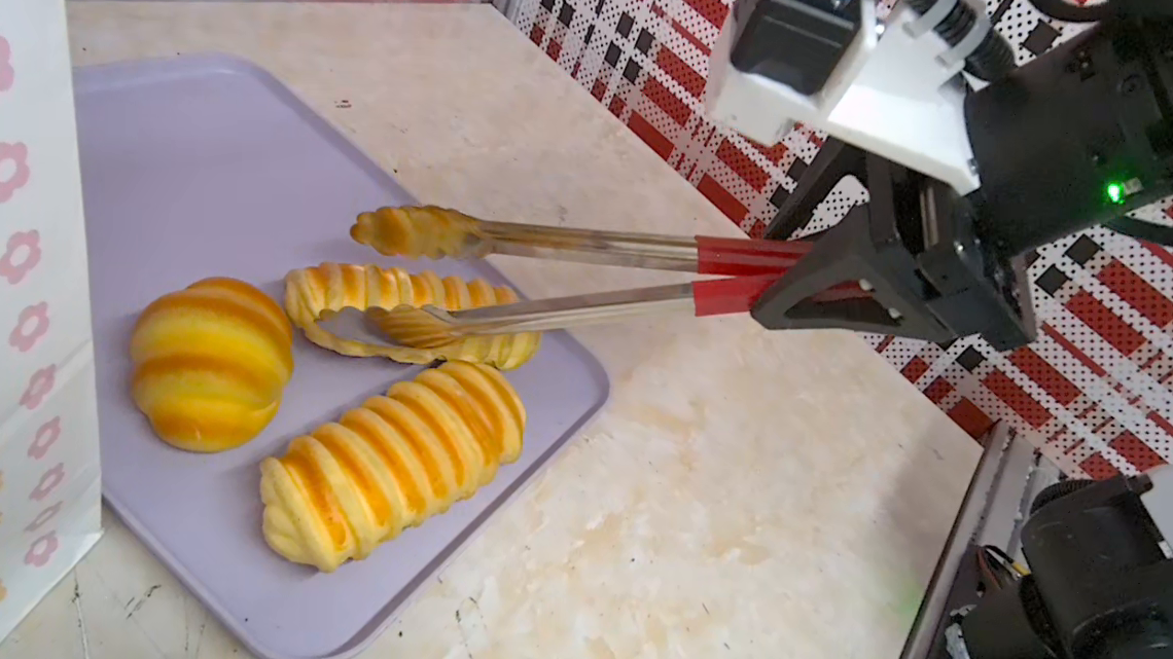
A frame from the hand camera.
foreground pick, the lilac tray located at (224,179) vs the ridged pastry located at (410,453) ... The ridged pastry.
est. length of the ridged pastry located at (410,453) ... 14 cm.
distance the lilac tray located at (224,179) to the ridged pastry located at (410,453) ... 25 cm.
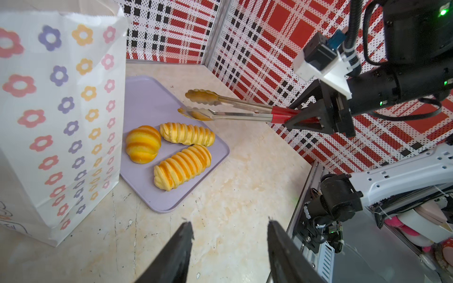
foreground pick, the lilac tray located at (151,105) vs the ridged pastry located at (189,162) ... The ridged pastry.
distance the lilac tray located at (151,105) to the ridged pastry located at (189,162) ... 23 cm.
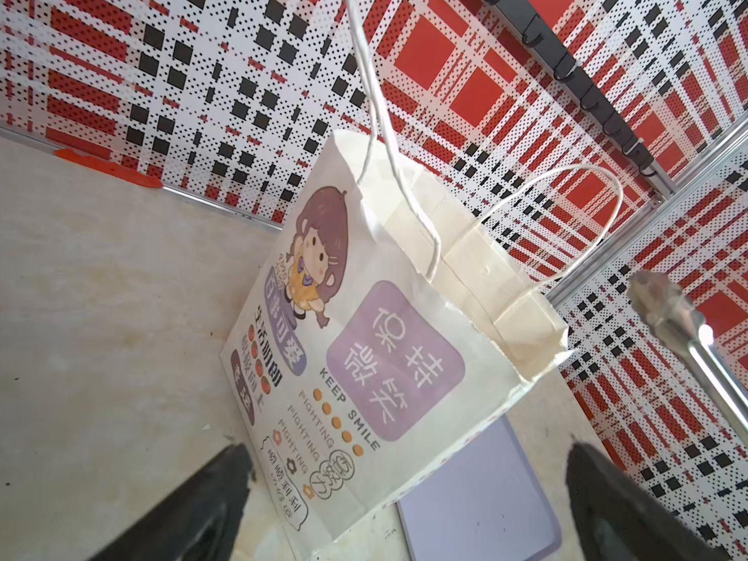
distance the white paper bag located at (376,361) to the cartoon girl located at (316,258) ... 8 cm.
